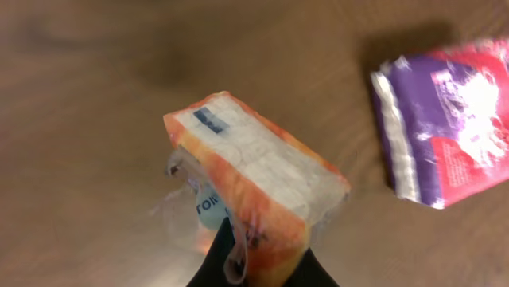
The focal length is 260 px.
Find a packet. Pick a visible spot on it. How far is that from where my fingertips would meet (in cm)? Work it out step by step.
Where the fingertips would meet: pixel (251, 237), depth ~ 9.5 cm
Packet: pixel (442, 88), depth ~ 22.4 cm
Ahead = object depth - fingertip depth = 22.4 - 9.5 = 12.9 cm
Right of the fingertips ~ 16.7 cm
Down from the fingertips ~ -8.2 cm
Straight-line distance = sqrt(ahead**2 + right**2 + down**2) = sqrt(12.9**2 + 16.7**2 + (-8.2)**2) = 22.6 cm
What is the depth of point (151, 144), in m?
0.222
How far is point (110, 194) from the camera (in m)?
0.214
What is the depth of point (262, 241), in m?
0.067
